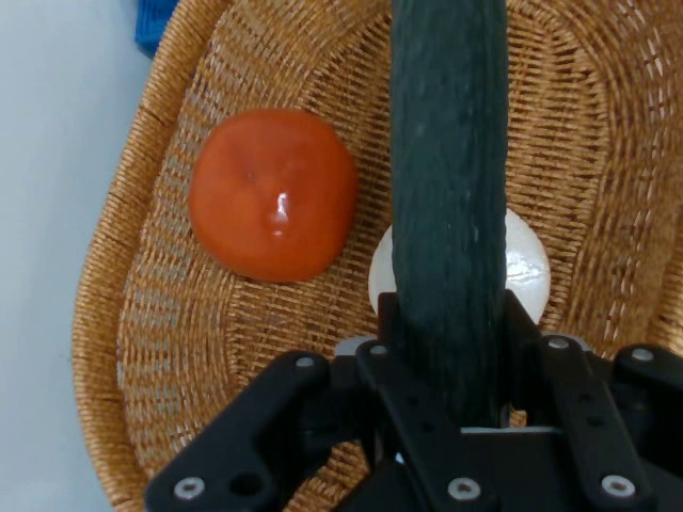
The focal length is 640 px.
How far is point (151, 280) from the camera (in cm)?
34.2
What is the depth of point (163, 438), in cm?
32.6
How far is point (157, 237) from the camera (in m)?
0.343
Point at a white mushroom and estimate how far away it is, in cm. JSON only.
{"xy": [528, 267], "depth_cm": 27.9}
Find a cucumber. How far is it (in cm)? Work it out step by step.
Pixel: (449, 203)
Edges: (393, 212), (505, 212)
Apparent span = 505 - 393 = 112 px
Actual span ≈ 2.8 cm
Distance = focal length * actual span / apparent span = 640 * 2.8 / 112 = 16.0 cm
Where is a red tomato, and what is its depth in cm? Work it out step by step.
Pixel: (274, 194)
Edges: (263, 281), (282, 109)
Apparent span = sqrt((282 - 263)^2 + (281 - 109)^2) = 173 px
Actual span ≈ 8.5 cm
Distance = focal length * actual span / apparent span = 640 * 8.5 / 173 = 31.4 cm
